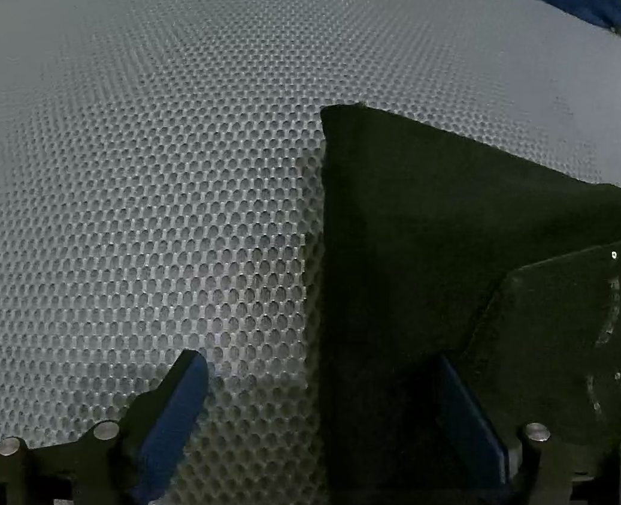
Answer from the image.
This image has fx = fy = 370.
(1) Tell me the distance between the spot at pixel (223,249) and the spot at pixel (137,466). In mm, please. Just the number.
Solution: 78
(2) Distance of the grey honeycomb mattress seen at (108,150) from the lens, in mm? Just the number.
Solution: 135
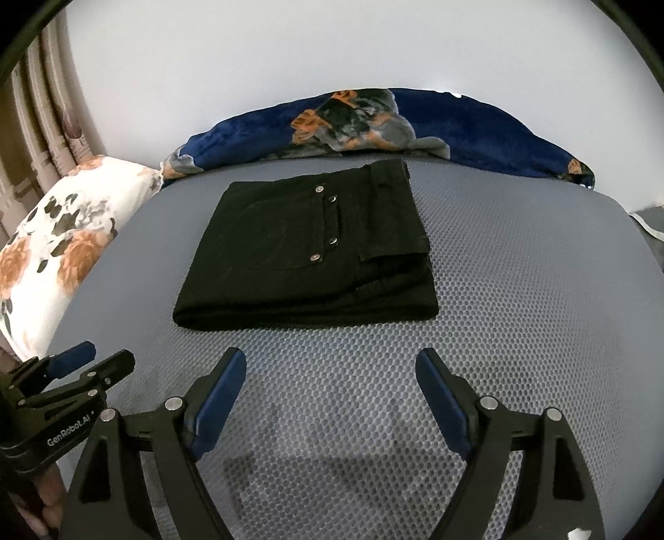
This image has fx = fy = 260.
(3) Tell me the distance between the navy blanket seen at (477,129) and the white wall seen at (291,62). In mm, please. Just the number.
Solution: 388
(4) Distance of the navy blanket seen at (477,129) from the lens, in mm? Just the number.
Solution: 331
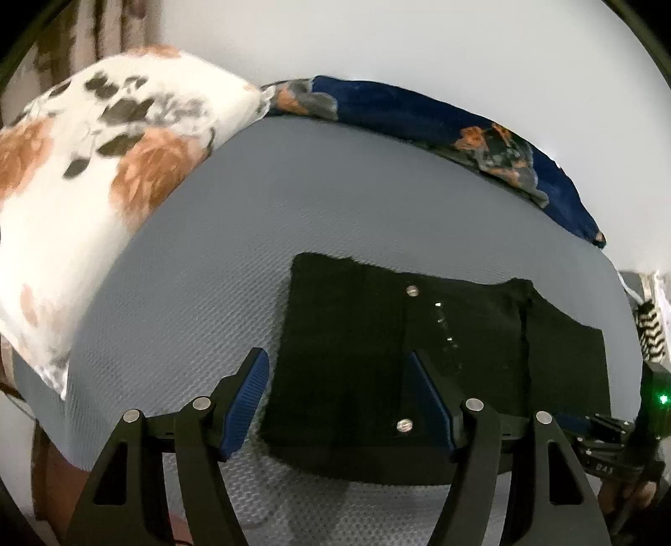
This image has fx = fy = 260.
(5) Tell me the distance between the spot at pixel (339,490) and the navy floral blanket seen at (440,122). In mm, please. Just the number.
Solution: 575
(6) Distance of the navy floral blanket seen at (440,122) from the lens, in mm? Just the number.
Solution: 412
